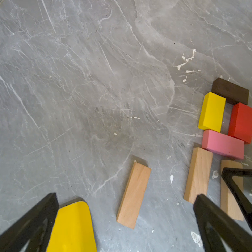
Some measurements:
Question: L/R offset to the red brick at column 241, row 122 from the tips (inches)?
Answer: Approximately 7.7 in to the right.

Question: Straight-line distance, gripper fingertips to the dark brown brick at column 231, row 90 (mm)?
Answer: The fingertips are 263 mm from the dark brown brick at column 231, row 90.

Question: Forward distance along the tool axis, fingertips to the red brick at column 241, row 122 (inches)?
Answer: Close to 5.8 in.

